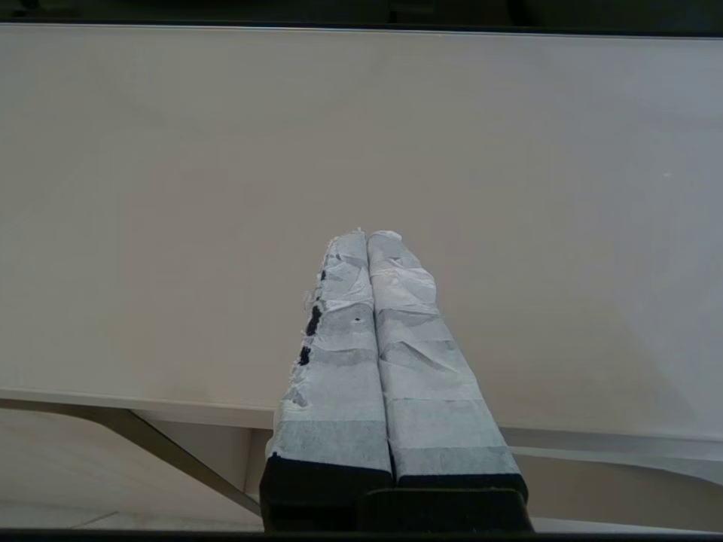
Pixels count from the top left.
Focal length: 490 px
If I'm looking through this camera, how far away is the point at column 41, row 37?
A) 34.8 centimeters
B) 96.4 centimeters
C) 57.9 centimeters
A
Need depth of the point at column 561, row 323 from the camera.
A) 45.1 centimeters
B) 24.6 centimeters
B
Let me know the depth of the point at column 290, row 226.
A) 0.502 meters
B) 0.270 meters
B
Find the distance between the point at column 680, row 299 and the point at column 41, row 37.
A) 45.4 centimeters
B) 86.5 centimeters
A
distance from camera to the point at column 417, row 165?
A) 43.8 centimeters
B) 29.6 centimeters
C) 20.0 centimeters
B
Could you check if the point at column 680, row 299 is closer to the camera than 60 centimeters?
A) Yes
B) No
A
